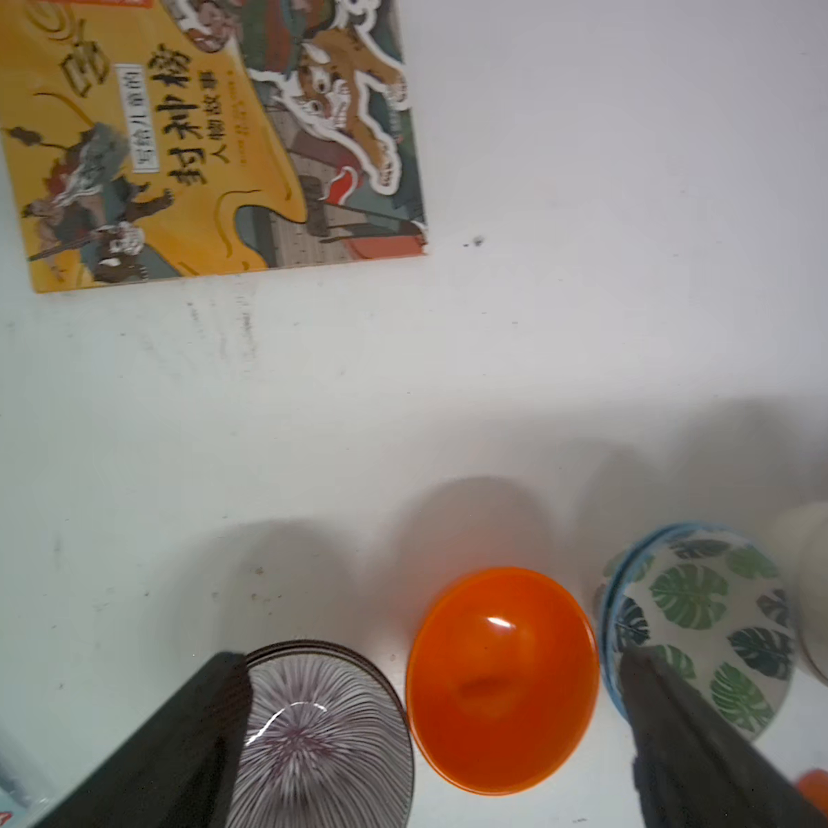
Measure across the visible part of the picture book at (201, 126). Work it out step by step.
Actual size ≈ 23.3 cm
Edges: (1, 147), (412, 106)
Size in pixels = sqrt((412 - 1)^2 + (147 - 106)^2) = 413 px
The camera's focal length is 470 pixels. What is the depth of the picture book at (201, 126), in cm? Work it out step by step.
Distance = focal length * actual size / size in pixels = 470 * 23.3 / 413 = 26.5 cm
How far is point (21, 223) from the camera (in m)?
0.257
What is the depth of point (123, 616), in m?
0.264
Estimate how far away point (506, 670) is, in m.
0.288
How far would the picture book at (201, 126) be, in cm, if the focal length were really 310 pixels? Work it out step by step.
Distance = focal length * actual size / size in pixels = 310 * 23.3 / 413 = 17.5 cm
